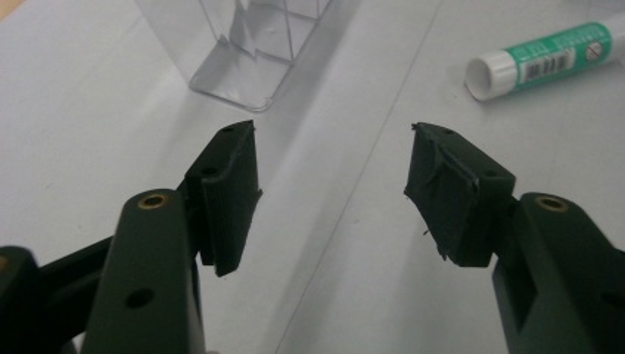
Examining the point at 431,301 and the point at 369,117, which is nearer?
the point at 431,301

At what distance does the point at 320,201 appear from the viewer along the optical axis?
0.561 feet

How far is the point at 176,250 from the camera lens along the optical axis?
0.063 metres

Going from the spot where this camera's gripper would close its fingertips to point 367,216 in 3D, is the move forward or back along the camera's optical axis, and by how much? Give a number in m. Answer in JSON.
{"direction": "forward", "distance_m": 0.058}

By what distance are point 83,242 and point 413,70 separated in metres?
0.217

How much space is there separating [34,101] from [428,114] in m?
0.259

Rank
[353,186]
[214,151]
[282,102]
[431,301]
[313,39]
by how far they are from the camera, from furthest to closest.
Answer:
[313,39] > [282,102] > [353,186] > [431,301] > [214,151]

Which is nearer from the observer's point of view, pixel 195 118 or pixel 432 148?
pixel 432 148

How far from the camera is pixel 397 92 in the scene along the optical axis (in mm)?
197

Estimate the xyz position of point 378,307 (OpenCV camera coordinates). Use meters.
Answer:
(0.030, 0.060, 0.147)

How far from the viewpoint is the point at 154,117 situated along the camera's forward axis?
20.3cm

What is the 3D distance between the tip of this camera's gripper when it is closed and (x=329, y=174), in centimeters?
7.0

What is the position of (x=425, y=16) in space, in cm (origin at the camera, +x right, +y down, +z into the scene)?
(7.9, -11.2, 22.2)

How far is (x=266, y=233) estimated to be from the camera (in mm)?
166

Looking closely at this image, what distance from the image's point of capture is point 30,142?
0.201 meters

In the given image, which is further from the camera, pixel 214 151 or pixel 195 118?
pixel 195 118

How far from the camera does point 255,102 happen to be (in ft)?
0.659

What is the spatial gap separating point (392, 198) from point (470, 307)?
6.2 centimetres

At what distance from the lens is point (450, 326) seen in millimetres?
142

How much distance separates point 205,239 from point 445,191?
0.227 ft

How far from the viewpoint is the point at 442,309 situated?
0.145 metres

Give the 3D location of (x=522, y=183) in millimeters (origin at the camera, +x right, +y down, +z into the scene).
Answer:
(111, 3, 169)

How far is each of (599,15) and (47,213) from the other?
368mm

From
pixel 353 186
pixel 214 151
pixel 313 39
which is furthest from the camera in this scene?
pixel 313 39

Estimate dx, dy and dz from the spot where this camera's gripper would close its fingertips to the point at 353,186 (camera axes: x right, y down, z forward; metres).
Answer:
(0.017, 0.010, 0.066)

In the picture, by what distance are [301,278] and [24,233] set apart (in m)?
0.156

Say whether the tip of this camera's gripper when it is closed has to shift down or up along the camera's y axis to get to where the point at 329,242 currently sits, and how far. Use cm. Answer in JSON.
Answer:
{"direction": "down", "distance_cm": 3.8}
